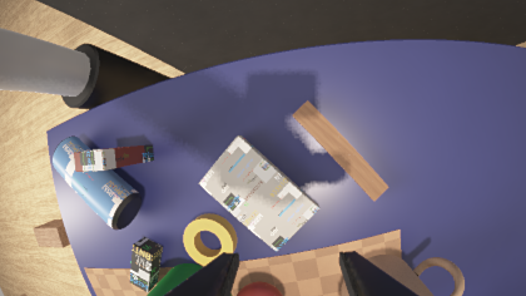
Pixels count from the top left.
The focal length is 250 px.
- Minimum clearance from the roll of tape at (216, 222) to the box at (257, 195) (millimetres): 15
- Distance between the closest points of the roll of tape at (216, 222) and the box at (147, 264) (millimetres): 42
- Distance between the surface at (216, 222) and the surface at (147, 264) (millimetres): 108
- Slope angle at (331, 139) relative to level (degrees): 0
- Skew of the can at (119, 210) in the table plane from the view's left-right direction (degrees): 32
